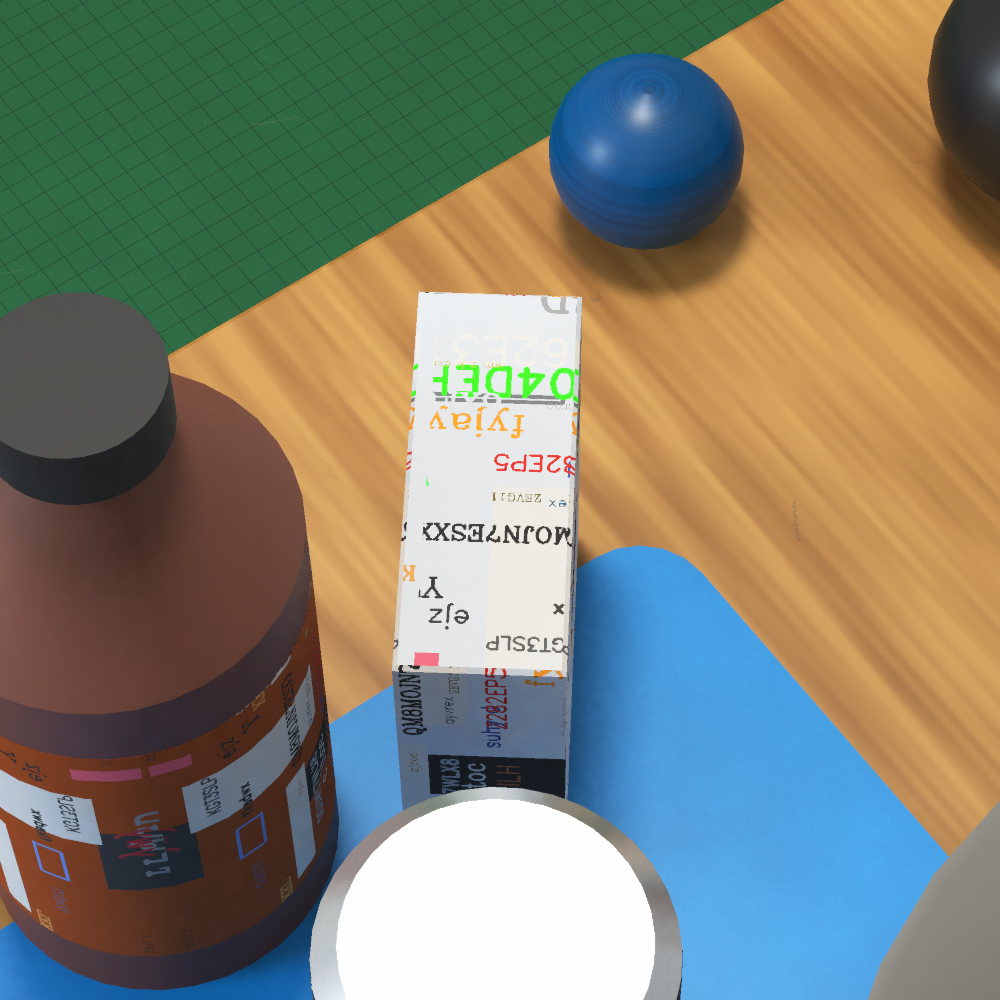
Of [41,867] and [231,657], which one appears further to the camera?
[41,867]

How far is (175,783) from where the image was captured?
0.563 meters

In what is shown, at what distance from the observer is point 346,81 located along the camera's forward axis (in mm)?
1806

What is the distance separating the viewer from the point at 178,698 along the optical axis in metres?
0.541

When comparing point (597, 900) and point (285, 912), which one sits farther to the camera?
point (285, 912)

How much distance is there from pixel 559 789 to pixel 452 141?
120.3 centimetres

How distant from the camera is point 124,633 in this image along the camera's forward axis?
53.4cm

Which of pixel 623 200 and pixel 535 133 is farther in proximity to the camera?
pixel 535 133

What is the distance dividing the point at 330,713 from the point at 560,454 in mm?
94

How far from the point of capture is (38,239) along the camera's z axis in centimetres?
175.4

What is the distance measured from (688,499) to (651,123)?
75mm

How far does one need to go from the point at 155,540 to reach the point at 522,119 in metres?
1.279

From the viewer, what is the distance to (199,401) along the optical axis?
1.805ft

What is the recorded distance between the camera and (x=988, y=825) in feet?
2.052

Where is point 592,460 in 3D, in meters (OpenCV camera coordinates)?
(0.018, -0.008, 0.689)

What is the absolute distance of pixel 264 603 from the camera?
1.790 ft

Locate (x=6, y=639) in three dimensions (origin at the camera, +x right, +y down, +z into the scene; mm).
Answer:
(-77, 22, 537)

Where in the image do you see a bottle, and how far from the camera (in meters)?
(151, 661), 0.537 meters
